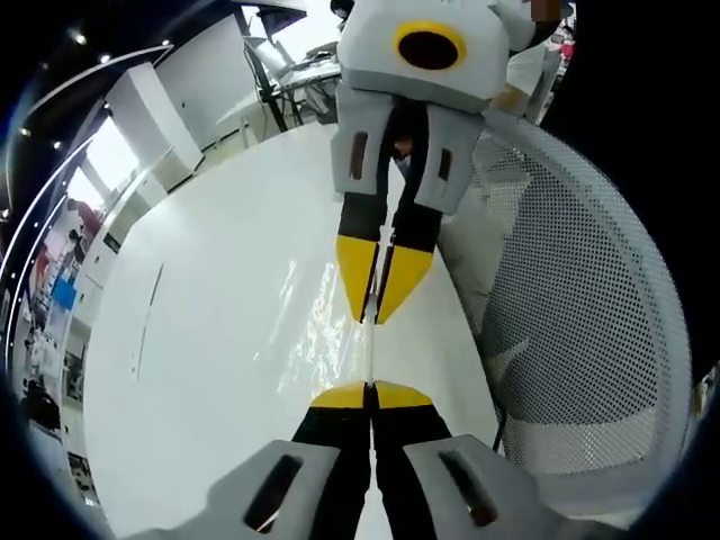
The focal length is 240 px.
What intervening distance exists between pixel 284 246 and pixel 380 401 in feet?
1.001

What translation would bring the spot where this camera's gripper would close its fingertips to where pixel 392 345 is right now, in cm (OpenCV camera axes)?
(2.9, 2.6, 11.0)

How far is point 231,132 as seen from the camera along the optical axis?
11.652ft

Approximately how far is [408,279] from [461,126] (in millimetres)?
90

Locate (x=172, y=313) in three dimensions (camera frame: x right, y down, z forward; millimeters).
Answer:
(-364, 79, 334)

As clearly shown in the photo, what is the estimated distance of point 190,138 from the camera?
296.8 cm

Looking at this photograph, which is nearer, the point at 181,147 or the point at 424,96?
the point at 424,96

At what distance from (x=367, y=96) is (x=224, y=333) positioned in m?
0.326

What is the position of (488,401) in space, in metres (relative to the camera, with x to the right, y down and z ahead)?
(0.117, 0.123, 0.180)

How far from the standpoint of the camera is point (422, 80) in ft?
0.263

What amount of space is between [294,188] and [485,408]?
46.7 cm

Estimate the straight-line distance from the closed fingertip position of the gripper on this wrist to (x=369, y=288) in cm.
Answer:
4.2

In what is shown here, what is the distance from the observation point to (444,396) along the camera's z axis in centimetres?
19.4

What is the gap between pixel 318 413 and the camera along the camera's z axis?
78 mm

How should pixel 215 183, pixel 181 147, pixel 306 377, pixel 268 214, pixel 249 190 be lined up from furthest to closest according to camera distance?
pixel 181 147
pixel 215 183
pixel 249 190
pixel 268 214
pixel 306 377

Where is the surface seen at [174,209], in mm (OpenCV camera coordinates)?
(-651, -209, 598)

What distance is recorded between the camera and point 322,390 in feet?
0.726

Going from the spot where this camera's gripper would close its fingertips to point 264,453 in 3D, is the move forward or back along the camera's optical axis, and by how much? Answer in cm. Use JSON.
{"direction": "back", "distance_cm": 7.5}

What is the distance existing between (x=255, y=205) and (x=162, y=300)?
0.292 meters

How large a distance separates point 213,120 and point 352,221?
5195mm

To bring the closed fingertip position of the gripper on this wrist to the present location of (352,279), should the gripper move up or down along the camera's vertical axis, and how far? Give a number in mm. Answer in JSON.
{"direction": "up", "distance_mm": 46}

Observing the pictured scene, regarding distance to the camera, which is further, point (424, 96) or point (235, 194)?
point (235, 194)

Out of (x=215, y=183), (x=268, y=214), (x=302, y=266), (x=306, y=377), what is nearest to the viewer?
(x=306, y=377)

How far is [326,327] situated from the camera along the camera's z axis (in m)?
0.261

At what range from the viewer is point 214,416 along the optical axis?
8.60 inches

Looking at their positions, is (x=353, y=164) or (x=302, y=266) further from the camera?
(x=302, y=266)

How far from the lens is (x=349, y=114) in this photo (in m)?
0.104
